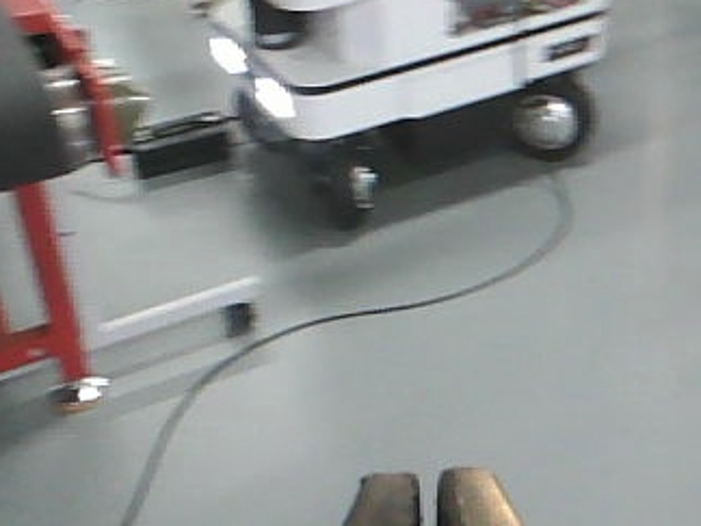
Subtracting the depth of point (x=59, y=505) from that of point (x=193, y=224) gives 2.1 ft.
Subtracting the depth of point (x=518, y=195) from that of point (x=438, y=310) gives -1.0 ft.
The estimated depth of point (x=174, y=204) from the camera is 7.5 ft.
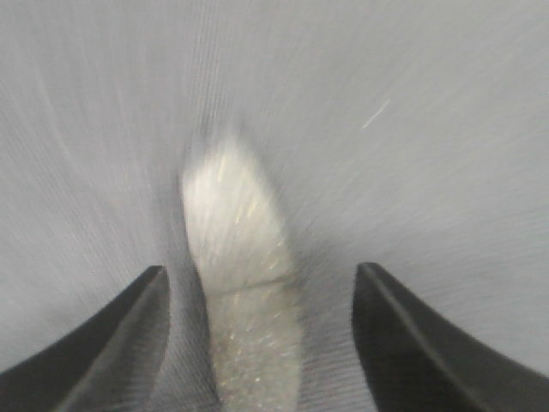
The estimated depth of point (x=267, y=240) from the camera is 0.6 ft.
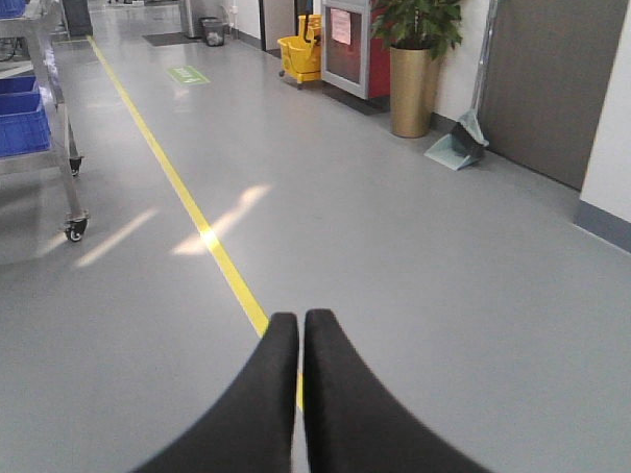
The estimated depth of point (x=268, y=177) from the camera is 8.5 ft.
